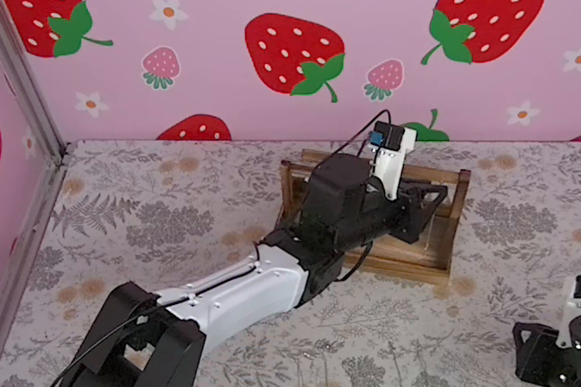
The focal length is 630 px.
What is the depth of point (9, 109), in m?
1.134
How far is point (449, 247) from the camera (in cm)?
107.3
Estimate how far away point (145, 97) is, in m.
1.182
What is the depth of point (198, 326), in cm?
52.9
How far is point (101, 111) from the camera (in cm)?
120.2
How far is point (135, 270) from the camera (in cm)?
106.6
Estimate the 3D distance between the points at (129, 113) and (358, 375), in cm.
66.8
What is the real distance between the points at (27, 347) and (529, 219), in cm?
86.2
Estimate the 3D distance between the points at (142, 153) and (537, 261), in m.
0.763
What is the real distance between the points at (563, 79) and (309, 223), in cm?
69.0
